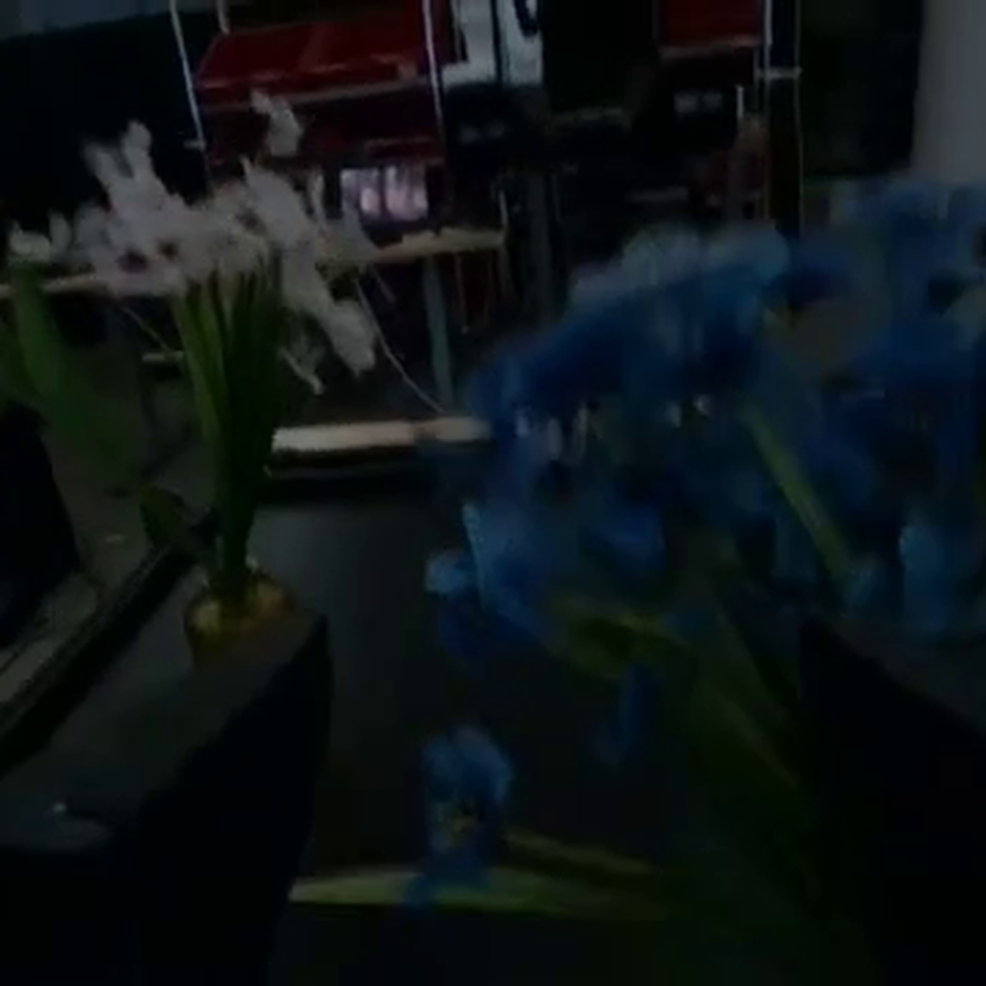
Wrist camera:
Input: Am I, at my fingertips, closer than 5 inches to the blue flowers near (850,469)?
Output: yes
